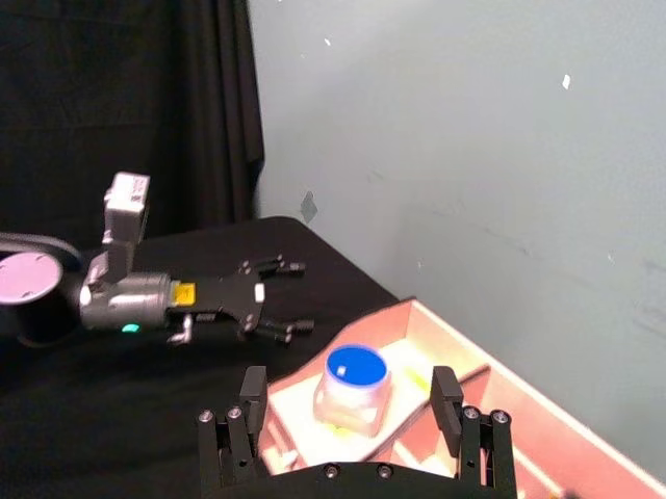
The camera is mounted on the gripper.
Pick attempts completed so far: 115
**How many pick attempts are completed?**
115 pick attempts

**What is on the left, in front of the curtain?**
A robot arm with a gripper

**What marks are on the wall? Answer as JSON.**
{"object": "wall", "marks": ["small white chips", "faint scuffs", "a darker diamond-shaped patch"]}

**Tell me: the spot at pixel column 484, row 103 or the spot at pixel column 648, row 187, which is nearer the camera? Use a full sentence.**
The nearer to the camera, of the spot at pixel column 484, row 103 and the spot at pixel column 648, row 187, is the spot at pixel column 648, row 187.

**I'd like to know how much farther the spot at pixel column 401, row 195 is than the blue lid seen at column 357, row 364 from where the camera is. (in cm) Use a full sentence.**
Measured from the camera, the spot at pixel column 401, row 195 sits behind the blue lid seen at column 357, row 364 by 28.7 cm.

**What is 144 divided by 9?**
144 divided by 9 is 16.

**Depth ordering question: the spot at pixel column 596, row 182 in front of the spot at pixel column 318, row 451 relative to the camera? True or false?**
false

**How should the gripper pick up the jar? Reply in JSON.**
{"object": "jar", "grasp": "close the fingers on opposite sides", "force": "gentle but firm", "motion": "lift straight up, clear of the box walls"}

